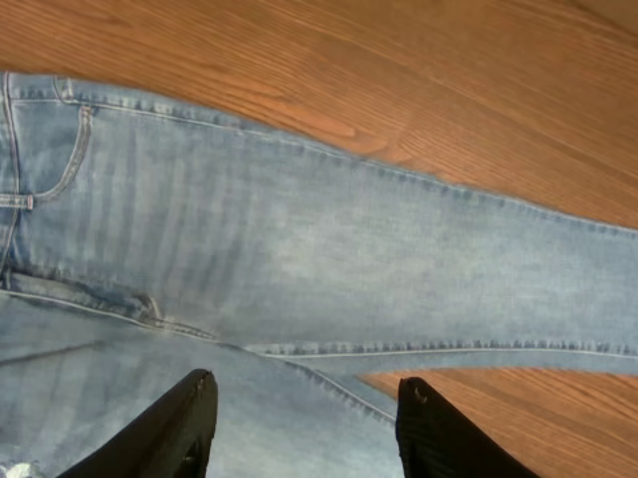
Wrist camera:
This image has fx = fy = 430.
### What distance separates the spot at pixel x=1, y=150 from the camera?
391 millimetres

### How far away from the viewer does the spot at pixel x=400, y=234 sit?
452 millimetres

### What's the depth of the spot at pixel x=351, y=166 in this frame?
448 millimetres

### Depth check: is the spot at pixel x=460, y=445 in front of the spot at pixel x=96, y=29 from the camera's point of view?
yes

